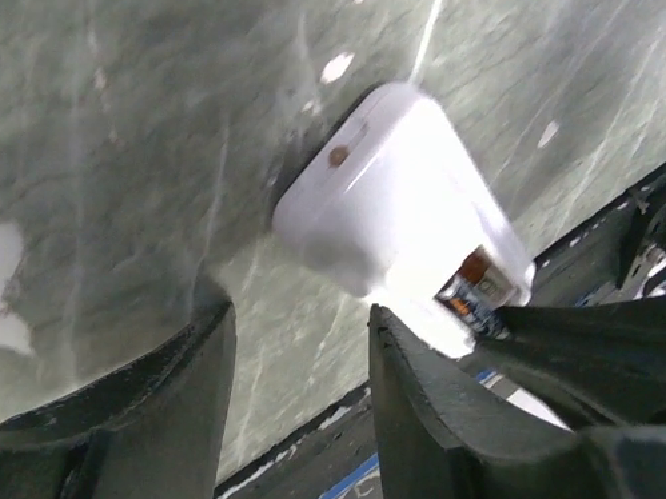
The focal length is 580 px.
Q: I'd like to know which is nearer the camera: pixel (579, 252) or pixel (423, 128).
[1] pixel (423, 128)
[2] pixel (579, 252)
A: 1
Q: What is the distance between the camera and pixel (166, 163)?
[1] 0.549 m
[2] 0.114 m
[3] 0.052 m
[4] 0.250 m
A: 2
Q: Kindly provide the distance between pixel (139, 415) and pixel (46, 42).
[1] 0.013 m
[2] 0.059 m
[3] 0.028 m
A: 2
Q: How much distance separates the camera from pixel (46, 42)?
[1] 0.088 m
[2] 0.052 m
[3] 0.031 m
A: 1
